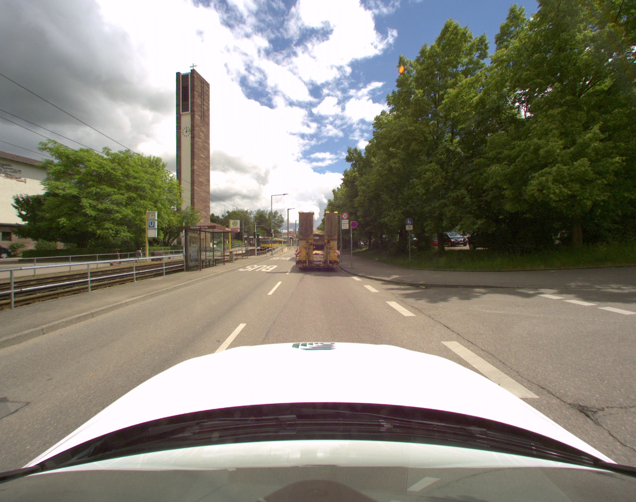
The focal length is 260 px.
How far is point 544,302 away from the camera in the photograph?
6247 millimetres

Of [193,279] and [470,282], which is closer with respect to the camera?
[470,282]

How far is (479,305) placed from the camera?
6440 mm

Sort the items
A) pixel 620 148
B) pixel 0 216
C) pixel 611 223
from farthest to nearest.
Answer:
pixel 0 216
pixel 611 223
pixel 620 148

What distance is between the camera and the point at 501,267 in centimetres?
1132

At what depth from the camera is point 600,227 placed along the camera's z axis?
42.4 ft

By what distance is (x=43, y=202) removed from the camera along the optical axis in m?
20.5

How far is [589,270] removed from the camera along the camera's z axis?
9413 mm

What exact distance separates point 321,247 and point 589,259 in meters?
18.8

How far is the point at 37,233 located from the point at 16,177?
2958 cm

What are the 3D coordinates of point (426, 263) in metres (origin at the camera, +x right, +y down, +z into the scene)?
(6.72, 0.73, 16.77)

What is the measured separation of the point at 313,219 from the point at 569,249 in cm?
1159

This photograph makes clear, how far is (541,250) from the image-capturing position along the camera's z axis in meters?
13.1

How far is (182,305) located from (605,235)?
17.7 metres

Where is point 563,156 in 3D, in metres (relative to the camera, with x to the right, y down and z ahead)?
(8.23, -3.14, 9.05)

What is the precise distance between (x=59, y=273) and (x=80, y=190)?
976 cm

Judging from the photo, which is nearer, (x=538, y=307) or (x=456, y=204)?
(x=538, y=307)

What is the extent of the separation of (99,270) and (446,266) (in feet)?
68.3

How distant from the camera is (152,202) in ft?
87.1

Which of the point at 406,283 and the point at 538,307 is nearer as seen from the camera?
the point at 538,307

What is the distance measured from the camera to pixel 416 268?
14863 millimetres

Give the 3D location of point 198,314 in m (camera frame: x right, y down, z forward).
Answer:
(-2.70, 1.39, 5.87)

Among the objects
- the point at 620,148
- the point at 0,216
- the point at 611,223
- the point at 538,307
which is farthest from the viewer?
the point at 0,216
